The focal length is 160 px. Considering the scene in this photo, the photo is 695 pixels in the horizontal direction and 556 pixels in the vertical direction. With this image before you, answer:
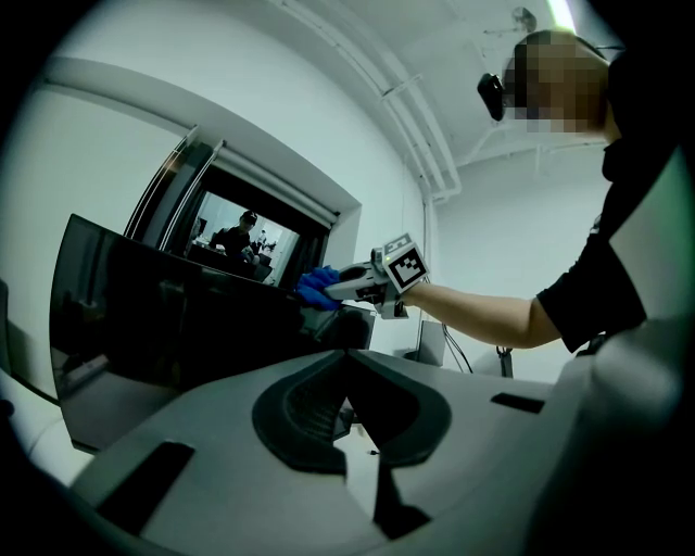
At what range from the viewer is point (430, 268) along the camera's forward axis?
150.8 cm

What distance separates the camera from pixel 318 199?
2.745ft

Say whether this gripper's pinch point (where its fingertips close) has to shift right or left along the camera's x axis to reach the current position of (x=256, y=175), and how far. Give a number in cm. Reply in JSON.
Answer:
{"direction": "left", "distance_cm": 40.8}

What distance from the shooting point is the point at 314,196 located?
2.682 ft

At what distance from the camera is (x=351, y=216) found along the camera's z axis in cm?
87.2

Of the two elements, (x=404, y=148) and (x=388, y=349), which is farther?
(x=404, y=148)

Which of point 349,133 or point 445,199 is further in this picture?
point 445,199

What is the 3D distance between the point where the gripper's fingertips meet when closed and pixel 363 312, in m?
0.291

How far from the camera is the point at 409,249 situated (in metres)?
0.252

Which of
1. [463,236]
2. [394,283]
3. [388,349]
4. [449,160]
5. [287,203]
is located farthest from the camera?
[463,236]

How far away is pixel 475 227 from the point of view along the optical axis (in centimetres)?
155.8

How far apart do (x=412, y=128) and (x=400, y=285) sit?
1586 millimetres

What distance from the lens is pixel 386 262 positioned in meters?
0.252

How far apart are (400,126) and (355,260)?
1.332 meters

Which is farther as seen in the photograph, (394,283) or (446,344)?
(446,344)

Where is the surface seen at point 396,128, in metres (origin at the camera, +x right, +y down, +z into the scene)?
(0.484, -1.361, 1.215)

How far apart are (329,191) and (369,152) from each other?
0.541 meters

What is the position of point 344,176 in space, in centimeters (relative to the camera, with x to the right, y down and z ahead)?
(-0.5, -48.9, 76.5)

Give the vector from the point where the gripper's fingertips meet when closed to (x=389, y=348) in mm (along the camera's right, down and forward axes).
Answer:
(273, 438, 870)

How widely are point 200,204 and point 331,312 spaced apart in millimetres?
934

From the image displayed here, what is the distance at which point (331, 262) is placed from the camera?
87.1 cm

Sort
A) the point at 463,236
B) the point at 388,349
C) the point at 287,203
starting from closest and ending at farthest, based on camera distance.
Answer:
the point at 287,203
the point at 388,349
the point at 463,236

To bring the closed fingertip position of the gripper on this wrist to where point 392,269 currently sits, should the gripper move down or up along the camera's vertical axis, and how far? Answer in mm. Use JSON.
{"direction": "up", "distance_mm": 57}

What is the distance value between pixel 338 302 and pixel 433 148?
206.7 centimetres

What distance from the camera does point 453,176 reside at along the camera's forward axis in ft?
4.761

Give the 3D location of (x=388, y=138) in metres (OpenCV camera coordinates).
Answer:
(0.411, -1.296, 1.296)

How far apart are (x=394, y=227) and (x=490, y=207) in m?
1.449
